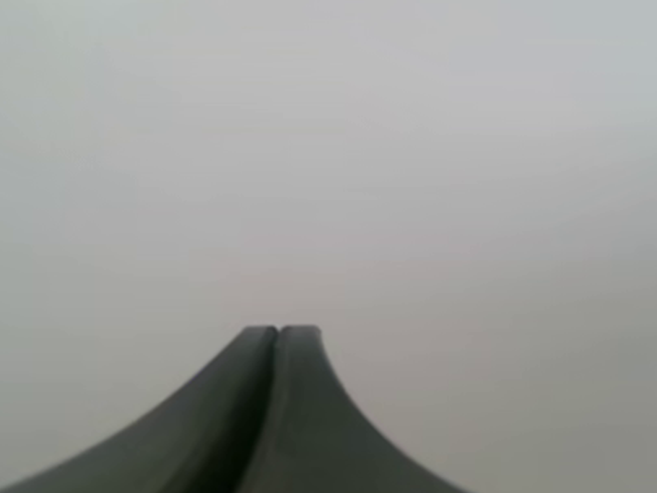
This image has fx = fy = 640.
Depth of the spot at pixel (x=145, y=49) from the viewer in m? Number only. 0.492
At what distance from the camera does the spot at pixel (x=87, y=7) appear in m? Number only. 0.493
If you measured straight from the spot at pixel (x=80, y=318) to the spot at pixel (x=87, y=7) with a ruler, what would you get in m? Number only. 0.242
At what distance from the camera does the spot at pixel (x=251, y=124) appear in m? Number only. 0.489
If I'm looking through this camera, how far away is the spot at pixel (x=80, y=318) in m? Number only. 0.492
